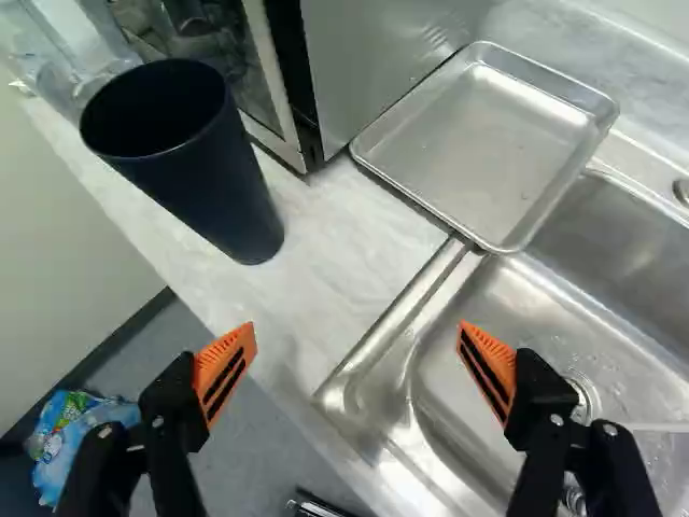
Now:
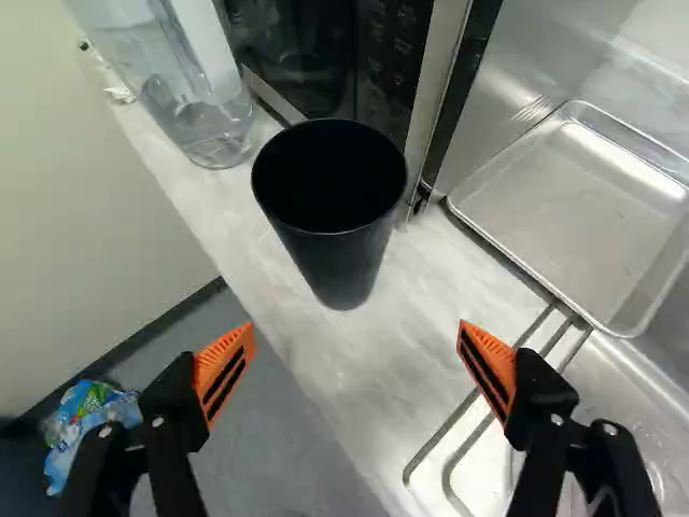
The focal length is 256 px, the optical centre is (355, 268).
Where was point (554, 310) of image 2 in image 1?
[453, 240]
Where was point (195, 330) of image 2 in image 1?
[167, 328]
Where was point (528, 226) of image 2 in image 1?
[431, 166]
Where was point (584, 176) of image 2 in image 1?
[487, 113]
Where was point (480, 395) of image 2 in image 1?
[385, 323]
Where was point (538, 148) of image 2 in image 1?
[444, 91]
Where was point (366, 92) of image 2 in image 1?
[225, 37]
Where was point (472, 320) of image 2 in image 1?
[378, 258]
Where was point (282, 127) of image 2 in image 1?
hidden
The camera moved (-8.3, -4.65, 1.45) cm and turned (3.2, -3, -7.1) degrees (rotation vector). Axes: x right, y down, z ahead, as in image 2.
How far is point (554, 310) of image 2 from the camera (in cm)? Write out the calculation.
Same point in image 1: (453, 240)
Lens distortion: small
Without the rotation = (453, 240) rotated by (-3.2, 3, 7.1) degrees = (470, 267)
Shift in x = 470 - 554 = -84 px
Pixels from centre = 470 - 355 = 115 px
Depth = (focal length * move right - pixels from centre * move ahead) / shift = (256 * (-8.3) - 115 * 1.45) / (-84) = (-2124.8 - 166.75) / (-84) = -2291.55 / (-84) = 27.3 cm
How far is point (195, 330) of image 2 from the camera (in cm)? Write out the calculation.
Same point in image 1: (167, 328)
Lens distortion: small
Without the rotation = (167, 328) rotated by (-3.2, 3, 7.1) degrees = (178, 318)
Shift in x = 178 - 195 = -17 px
Pixels from centre = 178 - 355 = -177 px
Depth = (focal length * move right - pixels from centre * move ahead) / shift = (256 * (-8.3) - (-177) * 1.45) / (-17) = (-2124.8 - (-256.65)) / (-17) = -1868.15 / (-17) = 109.9 cm
